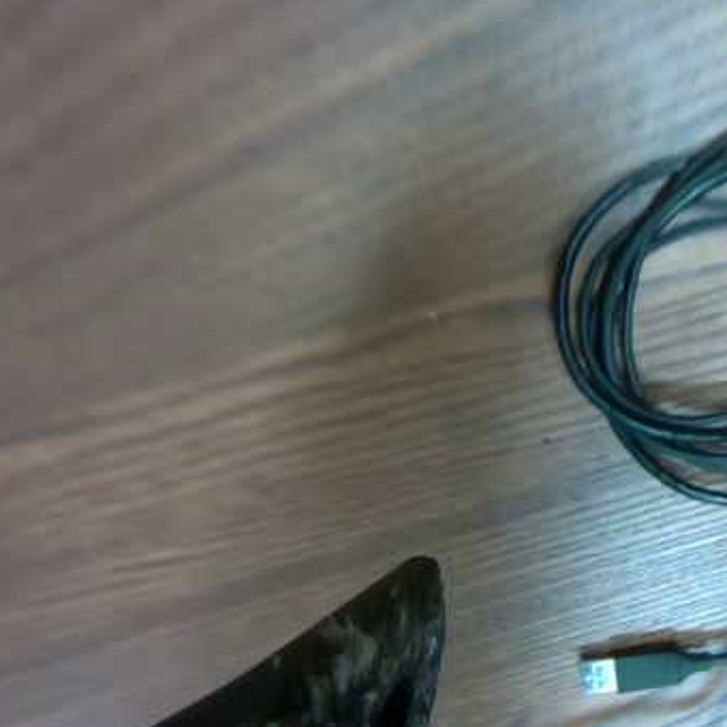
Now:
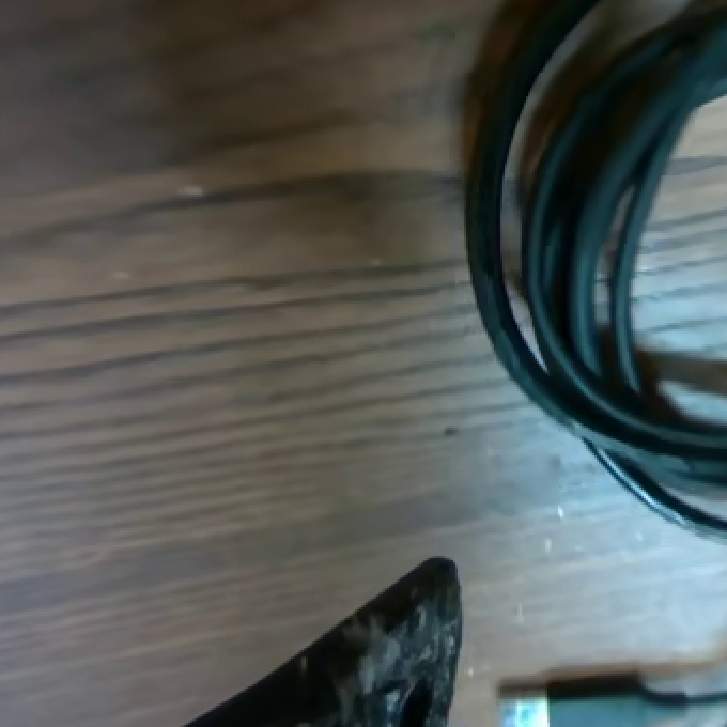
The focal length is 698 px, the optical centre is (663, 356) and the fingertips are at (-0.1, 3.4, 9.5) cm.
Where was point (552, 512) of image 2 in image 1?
[605, 497]
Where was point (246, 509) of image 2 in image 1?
[434, 503]
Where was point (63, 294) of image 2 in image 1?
[370, 372]
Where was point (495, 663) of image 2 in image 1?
[576, 630]
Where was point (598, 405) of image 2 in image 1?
[624, 404]
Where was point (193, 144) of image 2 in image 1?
[435, 291]
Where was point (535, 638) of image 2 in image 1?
[601, 606]
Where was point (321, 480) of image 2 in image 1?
[476, 479]
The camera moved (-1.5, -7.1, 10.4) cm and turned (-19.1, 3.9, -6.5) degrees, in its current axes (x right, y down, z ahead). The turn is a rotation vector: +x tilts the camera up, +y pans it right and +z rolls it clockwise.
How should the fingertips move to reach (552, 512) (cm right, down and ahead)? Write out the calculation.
In image 1: (605, 497)
Lens distortion: small
Without the rotation = (605, 497) rotated by (19.1, -3.9, 6.5) degrees = (555, 252)
Shift in y = 252 - 512 = -260 px
Pixels from centre = 252 - 356 = -104 px
Depth = (focal length * move down - pixels from centre * move ahead) / shift = (698 * (-7.1) - (-104) * 10.4) / (-260) = (-4955.8 - (-1081.6)) / (-260) = -3874.2 / (-260) = 14.9 cm
Right of the camera = (x - centre x) * depth / focal length = (552 - 663) * 14.9 / 698 = -2.4 cm
Down from the camera = (y - centre y) * depth / focal length = (512 - 356) * 14.9 / 698 = 3.3 cm
From the fingertips = (right, down, depth) - fingertips = (-2.4, 3.3, 14.9) - (-0.1, 3.4, 9.5) = (-2.3, -0.1, 5.4) cm
Would closing now pinch that exact spot? no
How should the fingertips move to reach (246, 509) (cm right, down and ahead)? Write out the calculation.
In image 1: (434, 503)
Lens distortion: small
Without the rotation = (434, 503) rotated by (19.1, -3.9, 6.5) degrees = (380, 239)
Shift in y = 239 - 509 = -270 px
Pixels from centre = 239 - 356 = -117 px
Depth = (focal length * move down - pixels from centre * move ahead) / shift = (698 * (-7.1) - (-117) * 10.4) / (-270) = (-4955.8 - (-1216.8)) / (-270) = -3739 / (-270) = 13.8 cm
Right of the camera = (x - centre x) * depth / focal length = (246 - 663) * 13.8 / 698 = -8.2 cm
Down from the camera = (y - centre y) * depth / focal length = (509 - 356) * 13.8 / 698 = 3.0 cm
From the fingertips = (right, down, depth) - fingertips = (-8.2, 3.0, 13.8) - (-0.1, 3.4, 9.5) = (-8.1, -0.4, 4.3) cm
Would closing now pinch that exact spot? no
